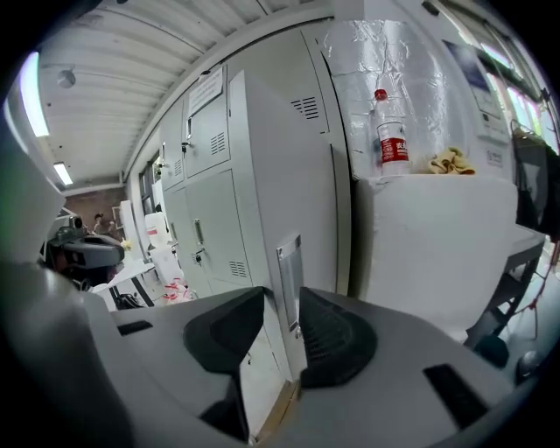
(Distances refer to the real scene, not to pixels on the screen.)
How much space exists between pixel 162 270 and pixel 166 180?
1.638 metres

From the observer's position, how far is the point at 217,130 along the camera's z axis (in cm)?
37.2

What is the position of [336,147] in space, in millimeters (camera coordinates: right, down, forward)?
(123, -170, 259)

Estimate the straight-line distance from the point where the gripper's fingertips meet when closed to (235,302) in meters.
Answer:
0.042

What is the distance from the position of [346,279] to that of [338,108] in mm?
429

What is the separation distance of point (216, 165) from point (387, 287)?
587 millimetres

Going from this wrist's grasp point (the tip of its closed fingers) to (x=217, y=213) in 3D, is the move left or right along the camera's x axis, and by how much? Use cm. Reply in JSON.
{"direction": "left", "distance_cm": 22.1}

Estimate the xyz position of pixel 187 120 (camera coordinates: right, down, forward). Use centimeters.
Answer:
(-41.2, -45.4, 42.0)

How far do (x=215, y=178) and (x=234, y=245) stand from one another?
0.798ft

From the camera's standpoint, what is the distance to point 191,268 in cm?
63.8

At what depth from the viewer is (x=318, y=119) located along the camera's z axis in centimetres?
25.7

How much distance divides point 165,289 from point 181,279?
24.6 centimetres

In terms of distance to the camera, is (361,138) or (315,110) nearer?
(315,110)

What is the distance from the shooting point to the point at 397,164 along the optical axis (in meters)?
0.225

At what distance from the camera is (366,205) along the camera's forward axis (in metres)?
0.258

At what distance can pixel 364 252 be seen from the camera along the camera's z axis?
285 mm

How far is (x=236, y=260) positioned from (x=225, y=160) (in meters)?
0.345

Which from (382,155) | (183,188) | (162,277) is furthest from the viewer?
(162,277)

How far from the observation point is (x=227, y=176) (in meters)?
0.393

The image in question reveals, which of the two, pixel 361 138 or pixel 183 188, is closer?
pixel 361 138

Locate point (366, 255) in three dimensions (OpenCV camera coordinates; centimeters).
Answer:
(19.7, 7.6, 27.3)

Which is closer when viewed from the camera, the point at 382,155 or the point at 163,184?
the point at 382,155

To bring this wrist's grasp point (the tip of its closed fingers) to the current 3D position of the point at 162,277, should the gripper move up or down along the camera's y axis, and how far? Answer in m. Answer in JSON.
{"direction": "down", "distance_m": 0.734}

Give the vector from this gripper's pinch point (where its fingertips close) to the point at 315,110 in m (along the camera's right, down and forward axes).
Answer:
(0.088, -0.322, 0.147)

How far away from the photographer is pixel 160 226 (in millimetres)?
1499

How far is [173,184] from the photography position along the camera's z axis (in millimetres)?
543

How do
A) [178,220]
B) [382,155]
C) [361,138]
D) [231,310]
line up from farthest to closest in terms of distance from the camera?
[178,220] → [361,138] → [382,155] → [231,310]
